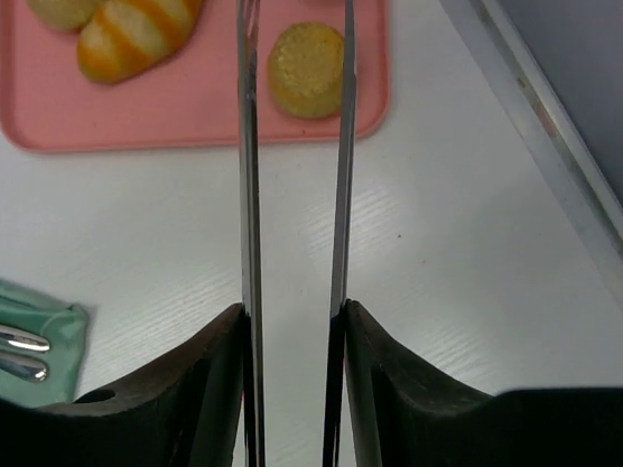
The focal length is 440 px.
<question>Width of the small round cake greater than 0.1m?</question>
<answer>Nope.</answer>
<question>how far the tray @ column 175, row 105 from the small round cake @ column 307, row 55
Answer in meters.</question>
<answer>0.115</answer>
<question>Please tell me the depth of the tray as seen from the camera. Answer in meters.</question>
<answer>0.347</answer>
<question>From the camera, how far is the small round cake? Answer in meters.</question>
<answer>0.304</answer>
